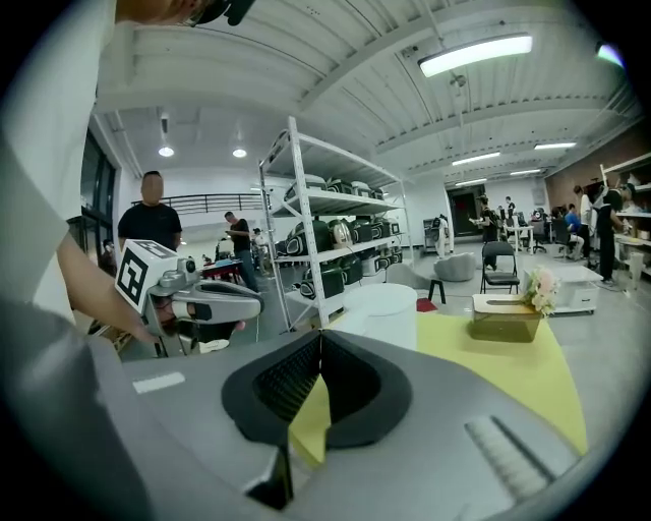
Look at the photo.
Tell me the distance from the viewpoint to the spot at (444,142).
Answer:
2463 millimetres
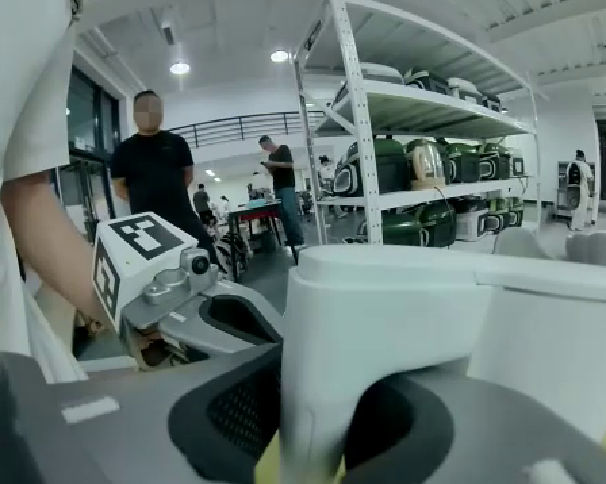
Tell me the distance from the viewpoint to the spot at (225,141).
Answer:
5989 millimetres
